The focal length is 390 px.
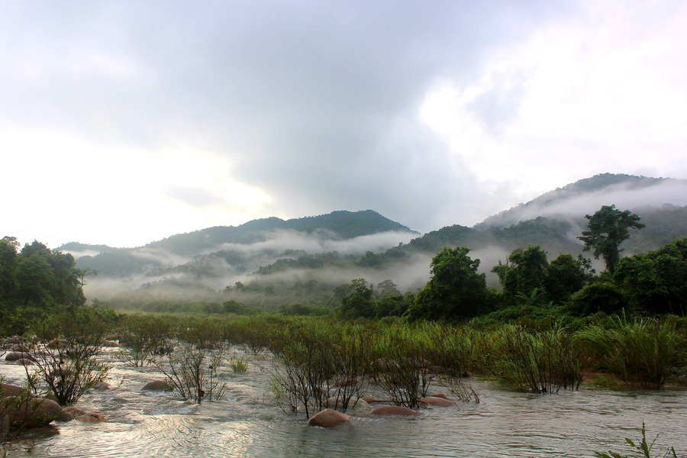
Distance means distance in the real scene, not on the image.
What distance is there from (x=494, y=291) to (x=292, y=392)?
3035cm

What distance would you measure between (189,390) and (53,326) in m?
4.61

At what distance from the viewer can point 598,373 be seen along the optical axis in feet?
31.8

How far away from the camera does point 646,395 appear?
7.41 m

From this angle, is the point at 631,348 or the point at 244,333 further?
the point at 244,333

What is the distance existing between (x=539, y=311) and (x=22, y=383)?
2588 cm

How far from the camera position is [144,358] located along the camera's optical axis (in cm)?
1313

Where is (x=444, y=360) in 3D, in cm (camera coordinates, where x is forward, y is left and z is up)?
(959, -247, -322)

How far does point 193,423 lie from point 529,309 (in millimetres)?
25923

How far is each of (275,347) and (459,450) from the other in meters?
10.1

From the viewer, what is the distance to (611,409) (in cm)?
622

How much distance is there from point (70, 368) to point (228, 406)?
2.87 m

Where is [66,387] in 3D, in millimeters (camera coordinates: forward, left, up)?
(6855, 4842, -2772)

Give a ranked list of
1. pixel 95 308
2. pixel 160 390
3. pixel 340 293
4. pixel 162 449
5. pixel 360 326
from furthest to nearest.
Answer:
pixel 340 293, pixel 95 308, pixel 360 326, pixel 160 390, pixel 162 449

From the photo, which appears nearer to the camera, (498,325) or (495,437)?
(495,437)

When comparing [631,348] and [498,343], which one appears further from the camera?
[498,343]

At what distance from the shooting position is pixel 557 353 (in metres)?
8.02

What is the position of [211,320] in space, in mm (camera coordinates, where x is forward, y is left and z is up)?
(35781, 12027, -8401)

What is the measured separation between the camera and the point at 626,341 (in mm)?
8680

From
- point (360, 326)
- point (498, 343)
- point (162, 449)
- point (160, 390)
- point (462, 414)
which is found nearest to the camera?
point (162, 449)

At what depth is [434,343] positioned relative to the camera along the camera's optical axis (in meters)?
10.0

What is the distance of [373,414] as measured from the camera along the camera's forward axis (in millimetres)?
6215

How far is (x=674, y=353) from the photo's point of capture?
8.88m
